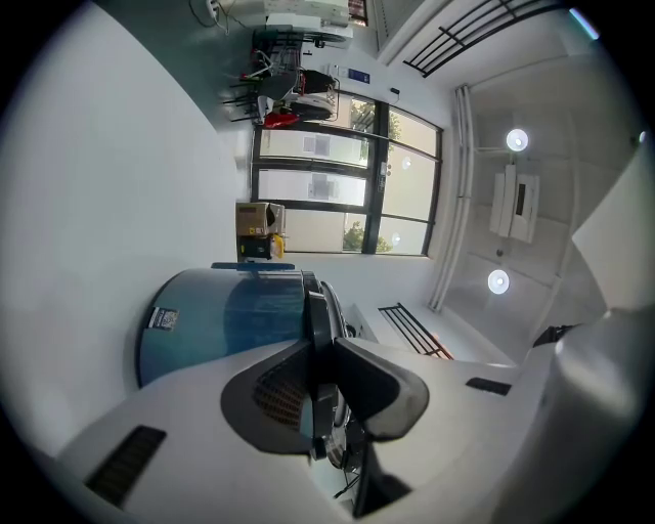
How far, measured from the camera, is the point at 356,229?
344.5cm

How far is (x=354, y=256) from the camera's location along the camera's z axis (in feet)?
11.231

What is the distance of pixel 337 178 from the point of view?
2.994 meters

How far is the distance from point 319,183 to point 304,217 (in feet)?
2.537

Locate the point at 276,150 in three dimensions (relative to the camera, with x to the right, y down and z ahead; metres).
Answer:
(-0.954, -2.228, 2.609)

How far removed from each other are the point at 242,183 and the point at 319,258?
206.2 centimetres

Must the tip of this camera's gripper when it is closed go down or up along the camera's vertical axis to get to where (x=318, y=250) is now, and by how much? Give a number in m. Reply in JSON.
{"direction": "up", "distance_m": 0.327}

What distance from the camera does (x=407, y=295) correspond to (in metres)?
3.977

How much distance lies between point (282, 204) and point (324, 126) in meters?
1.885

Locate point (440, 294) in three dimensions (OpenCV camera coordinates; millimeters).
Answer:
(3317, 914, 3765)

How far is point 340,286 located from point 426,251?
9.067 feet

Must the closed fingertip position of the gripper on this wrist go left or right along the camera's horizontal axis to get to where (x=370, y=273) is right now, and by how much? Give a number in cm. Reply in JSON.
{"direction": "right", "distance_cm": 109.5}

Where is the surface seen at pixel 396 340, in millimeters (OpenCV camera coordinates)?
(1370, 1490, 2604)

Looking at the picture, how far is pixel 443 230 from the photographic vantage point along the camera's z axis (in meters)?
3.448

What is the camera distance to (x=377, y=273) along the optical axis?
3612mm

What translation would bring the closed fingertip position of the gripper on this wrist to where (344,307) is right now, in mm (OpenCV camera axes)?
(480, 1072, 3618)

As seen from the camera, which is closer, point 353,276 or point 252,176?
point 252,176

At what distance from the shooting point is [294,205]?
3017 mm

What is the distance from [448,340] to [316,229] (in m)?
3.982

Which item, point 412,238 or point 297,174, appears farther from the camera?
point 412,238

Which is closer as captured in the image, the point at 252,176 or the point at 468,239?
the point at 252,176

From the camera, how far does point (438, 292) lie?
12.440ft

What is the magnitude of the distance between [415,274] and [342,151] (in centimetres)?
352.6

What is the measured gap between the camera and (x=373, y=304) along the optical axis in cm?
379.8

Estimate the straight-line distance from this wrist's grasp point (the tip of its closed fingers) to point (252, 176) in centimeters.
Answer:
344.1
